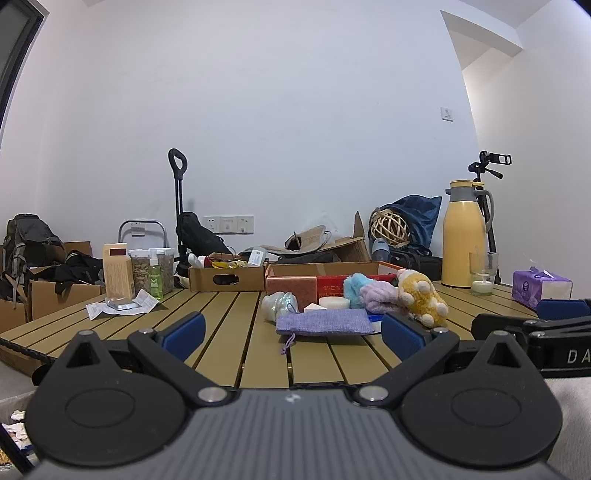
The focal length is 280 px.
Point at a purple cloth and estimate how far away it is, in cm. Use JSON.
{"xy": [351, 320], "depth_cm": 37.7}
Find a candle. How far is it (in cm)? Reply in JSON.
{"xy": [481, 287], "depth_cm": 56.1}
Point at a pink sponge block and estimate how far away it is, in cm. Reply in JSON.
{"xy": [304, 287], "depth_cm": 52.3}
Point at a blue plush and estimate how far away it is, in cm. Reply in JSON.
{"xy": [351, 285], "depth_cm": 51.4}
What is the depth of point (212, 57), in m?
1.27
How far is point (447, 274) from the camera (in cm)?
70.4
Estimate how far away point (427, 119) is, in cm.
135.6
